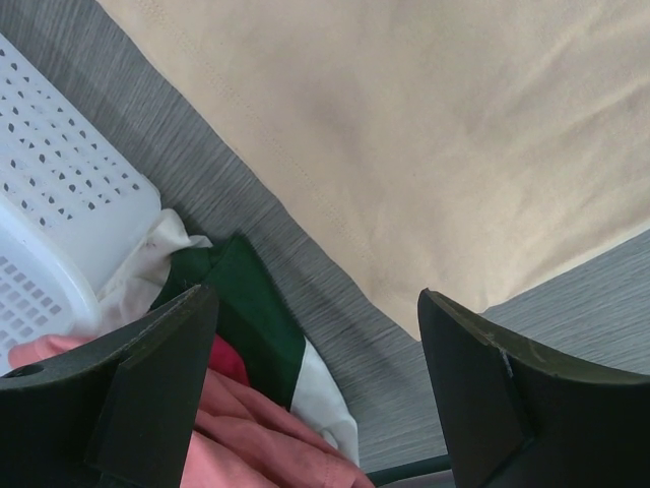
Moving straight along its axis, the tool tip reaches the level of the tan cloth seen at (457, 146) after 0.076m.
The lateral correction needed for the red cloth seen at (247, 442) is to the left.
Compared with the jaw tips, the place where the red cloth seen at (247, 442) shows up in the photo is lower.
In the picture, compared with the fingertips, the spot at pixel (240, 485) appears lower.
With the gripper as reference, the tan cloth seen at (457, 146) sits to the right.
